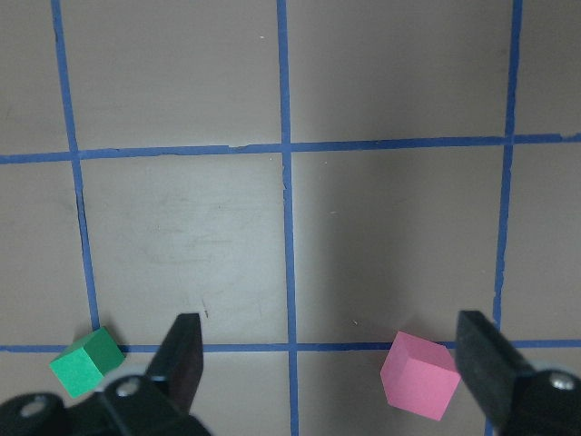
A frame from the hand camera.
Input: Assuming x increases rightward, does the pink cube at column 420, row 377 have a larger x-coordinate than the image's centre pixel?
Output: Yes.
Input: If a detector's box for the green cube at column 83, row 363 landed squarely on the pink cube at column 420, row 377, is the box displaced to the left or right of where it belongs?
Output: Right.
